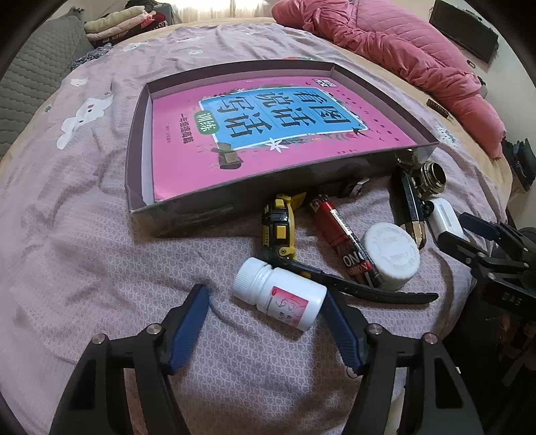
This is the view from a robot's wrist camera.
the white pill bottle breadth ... 2.5 centimetres.
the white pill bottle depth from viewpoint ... 9.5 centimetres.
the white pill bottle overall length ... 4.5 centimetres.
